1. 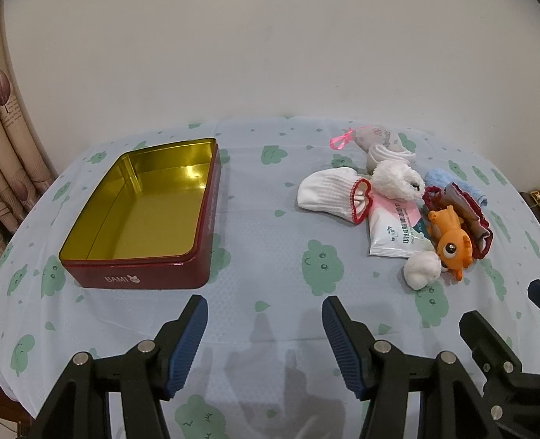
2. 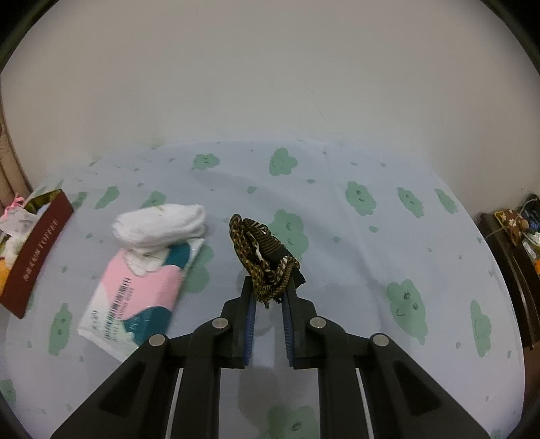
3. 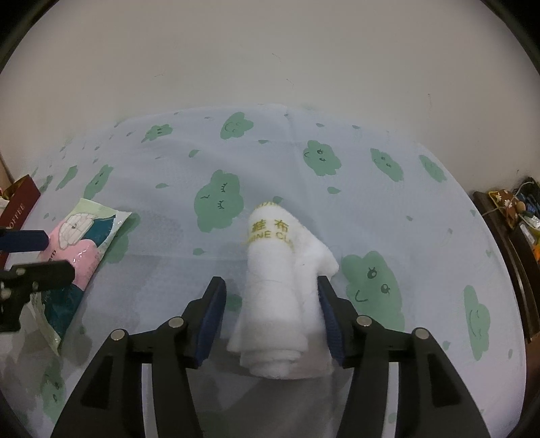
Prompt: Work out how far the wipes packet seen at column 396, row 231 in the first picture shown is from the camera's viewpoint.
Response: 24.5 cm

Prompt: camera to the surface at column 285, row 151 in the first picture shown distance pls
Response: 40.9 cm

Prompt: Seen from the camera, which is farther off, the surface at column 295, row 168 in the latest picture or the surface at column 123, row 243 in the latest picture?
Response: the surface at column 295, row 168 in the latest picture

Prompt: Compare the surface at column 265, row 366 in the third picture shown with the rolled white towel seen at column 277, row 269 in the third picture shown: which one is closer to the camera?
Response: the surface at column 265, row 366 in the third picture shown

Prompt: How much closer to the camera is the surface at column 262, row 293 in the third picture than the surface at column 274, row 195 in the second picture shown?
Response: 18.1 cm

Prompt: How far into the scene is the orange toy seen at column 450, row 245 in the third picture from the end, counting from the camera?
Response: 20.4 cm

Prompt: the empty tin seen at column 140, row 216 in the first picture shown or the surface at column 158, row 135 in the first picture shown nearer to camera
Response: the empty tin seen at column 140, row 216 in the first picture shown

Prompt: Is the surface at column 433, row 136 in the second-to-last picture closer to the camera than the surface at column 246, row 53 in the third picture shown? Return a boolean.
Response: false

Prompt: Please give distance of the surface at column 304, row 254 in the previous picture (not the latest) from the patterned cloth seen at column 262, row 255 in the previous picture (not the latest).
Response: 9.5 cm

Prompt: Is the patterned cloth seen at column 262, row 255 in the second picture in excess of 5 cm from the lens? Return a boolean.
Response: true

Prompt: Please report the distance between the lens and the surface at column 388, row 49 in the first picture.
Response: 36.7 cm

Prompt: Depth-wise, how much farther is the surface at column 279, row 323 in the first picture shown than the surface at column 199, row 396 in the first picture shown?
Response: 5.1 cm

